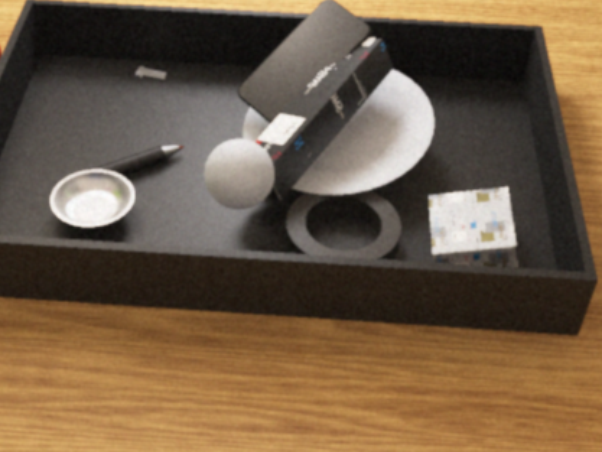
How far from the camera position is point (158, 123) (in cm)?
114.6

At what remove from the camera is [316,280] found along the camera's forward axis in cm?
91.6

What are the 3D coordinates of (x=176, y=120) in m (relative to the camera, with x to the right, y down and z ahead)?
(-0.140, -0.119, 1.151)

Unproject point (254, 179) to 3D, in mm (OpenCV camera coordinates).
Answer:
(-43, -43, 943)

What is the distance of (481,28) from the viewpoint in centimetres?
118.2

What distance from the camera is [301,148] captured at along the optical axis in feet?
3.36

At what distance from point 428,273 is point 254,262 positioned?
0.502ft

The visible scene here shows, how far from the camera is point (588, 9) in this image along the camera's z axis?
1.36 meters

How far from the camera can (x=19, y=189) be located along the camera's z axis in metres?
1.06

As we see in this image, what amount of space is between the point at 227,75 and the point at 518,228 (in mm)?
396

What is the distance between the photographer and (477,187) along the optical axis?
3.576 ft

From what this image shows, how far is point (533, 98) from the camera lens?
1.17m

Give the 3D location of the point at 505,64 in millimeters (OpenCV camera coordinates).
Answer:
(241, -190, 1214)

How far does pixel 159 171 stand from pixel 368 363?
0.33m

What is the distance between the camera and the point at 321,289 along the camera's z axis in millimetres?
924
